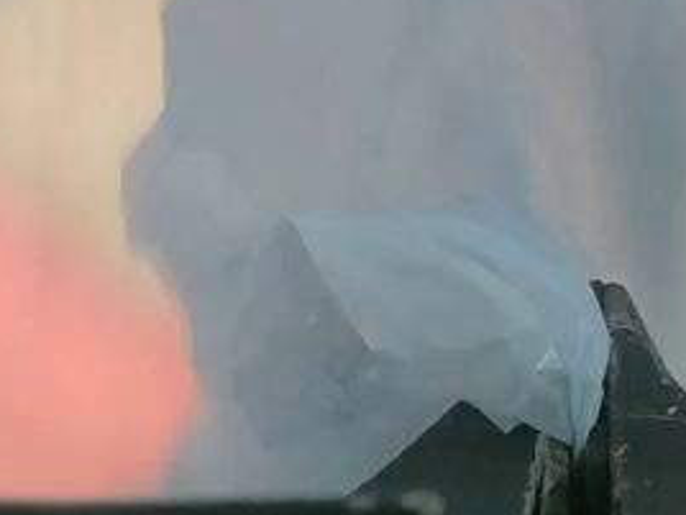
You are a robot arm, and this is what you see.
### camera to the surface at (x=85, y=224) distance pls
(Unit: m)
Close to 0.693 m.

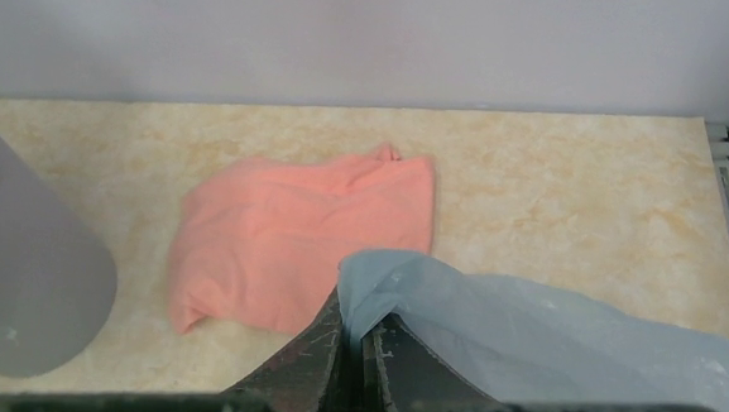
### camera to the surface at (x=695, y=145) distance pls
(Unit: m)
Close to 0.693 m.

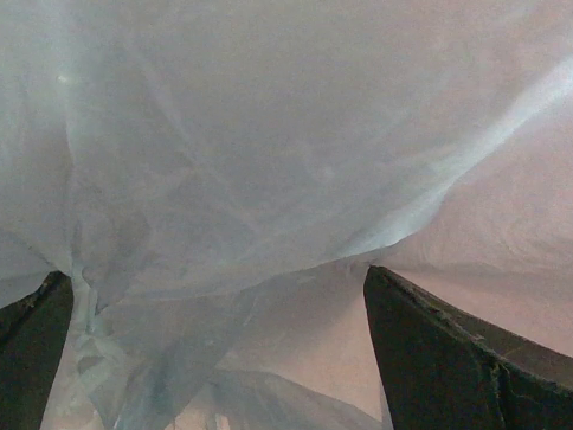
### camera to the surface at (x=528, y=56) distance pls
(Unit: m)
Close to 0.156 m.

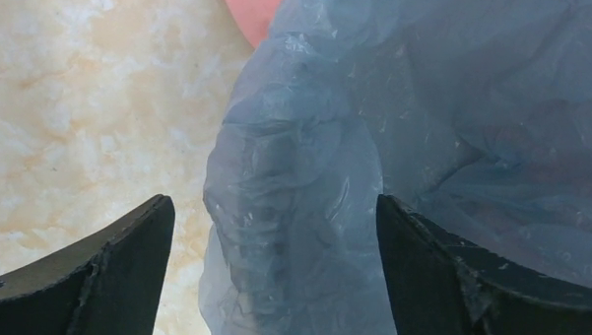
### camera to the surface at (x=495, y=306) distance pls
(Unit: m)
Close to 0.072 m.

